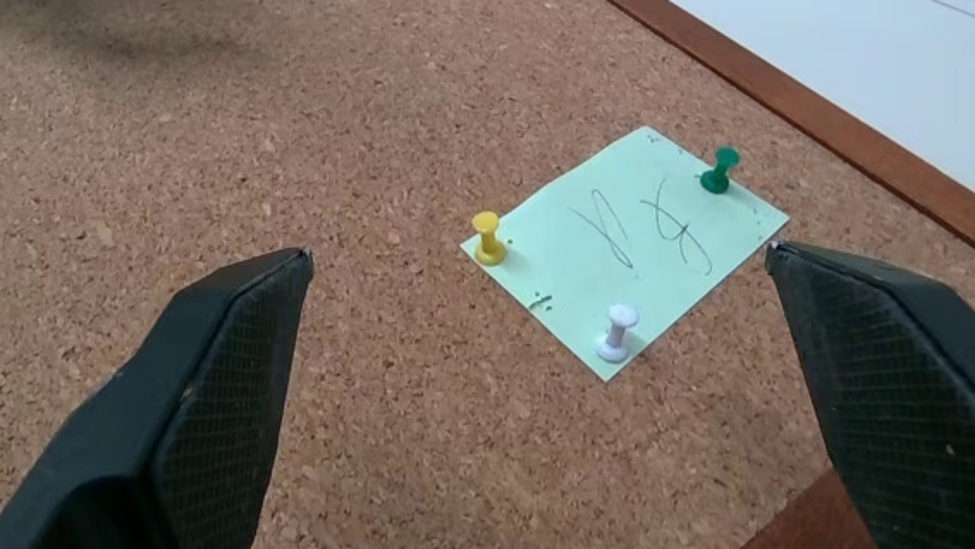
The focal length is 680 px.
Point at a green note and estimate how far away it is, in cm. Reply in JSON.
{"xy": [628, 252], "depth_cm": 17.1}
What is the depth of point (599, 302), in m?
0.161
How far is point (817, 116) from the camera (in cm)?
20.9
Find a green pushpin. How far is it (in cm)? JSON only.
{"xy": [723, 167], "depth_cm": 18.1}
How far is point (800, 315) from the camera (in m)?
0.096
